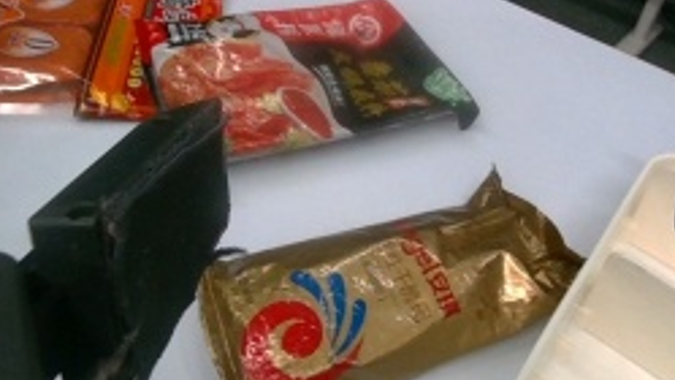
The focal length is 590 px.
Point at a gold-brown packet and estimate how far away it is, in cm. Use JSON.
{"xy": [337, 310], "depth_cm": 26.7}
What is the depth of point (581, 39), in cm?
54.5
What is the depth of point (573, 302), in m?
0.265
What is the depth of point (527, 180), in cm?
38.9
